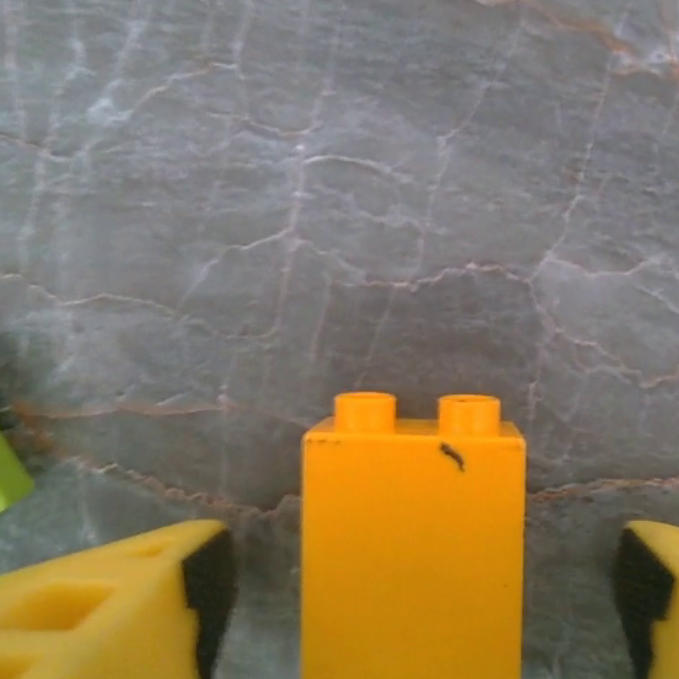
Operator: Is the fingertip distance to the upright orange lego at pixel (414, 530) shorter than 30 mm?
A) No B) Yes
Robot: B)
